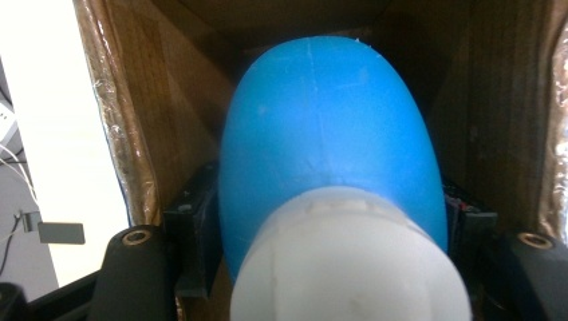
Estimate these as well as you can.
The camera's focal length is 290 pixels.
**Question:** Of the spot at 166,22 and the spot at 113,118, which one is farther from the camera? Answer in JSON.
**Answer:** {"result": "spot at 166,22"}

**Question:** Given the spot at 531,92 and the spot at 99,250, return the one closer to the camera. Answer in JSON.
**Answer:** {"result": "spot at 531,92"}

**Question:** How much distance separates the camera from the spot at 36,38? In cm, please. Answer in JSON.
**Answer:** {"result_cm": 24.2}

**Question:** How far is the spot at 509,122 away from the spot at 99,250? In cm, please. Answer in JSON.
**Answer:** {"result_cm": 33.2}

**Question:** please estimate depth for the spot at 472,226
In cm, please. Answer in JSON.
**Answer:** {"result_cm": 7.1}

**Question:** Depth to the spot at 509,122, please. In cm, please. Answer in JSON.
**Answer:** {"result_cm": 7.8}

